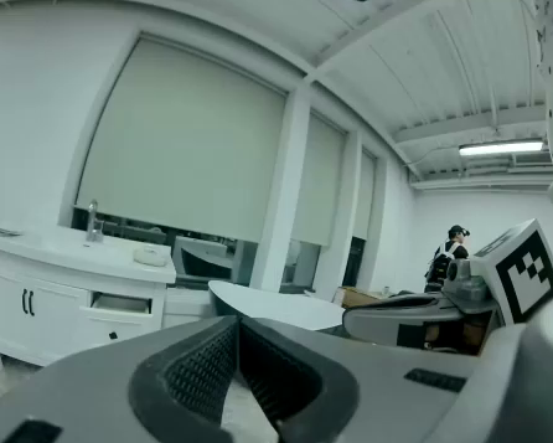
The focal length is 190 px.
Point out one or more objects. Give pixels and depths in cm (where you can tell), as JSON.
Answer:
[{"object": "faucet", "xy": [92, 217], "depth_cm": 75.8}, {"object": "white cabinet", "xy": [47, 309]}, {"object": "drawer", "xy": [123, 303], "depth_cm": 65.4}]

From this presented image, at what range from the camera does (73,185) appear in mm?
788

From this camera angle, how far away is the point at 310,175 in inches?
82.31

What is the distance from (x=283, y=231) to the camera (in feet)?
5.527

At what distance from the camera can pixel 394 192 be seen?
2.999 metres

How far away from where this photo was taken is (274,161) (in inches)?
70.26

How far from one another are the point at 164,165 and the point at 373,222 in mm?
2888

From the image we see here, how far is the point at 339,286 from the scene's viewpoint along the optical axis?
7.167ft

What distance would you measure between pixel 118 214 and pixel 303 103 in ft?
6.519

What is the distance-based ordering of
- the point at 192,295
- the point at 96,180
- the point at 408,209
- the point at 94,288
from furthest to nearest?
1. the point at 408,209
2. the point at 192,295
3. the point at 96,180
4. the point at 94,288

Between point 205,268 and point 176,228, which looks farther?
point 205,268

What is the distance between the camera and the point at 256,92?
5.377ft

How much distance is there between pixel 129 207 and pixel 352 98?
2540 millimetres

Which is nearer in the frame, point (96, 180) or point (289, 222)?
point (96, 180)

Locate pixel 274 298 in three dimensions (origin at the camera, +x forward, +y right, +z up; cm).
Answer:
(149.7, -0.1, -63.7)

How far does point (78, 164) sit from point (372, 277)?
354.3cm

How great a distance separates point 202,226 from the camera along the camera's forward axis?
1.406m

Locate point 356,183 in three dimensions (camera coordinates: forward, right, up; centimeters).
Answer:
(228.6, 99.1, 46.8)
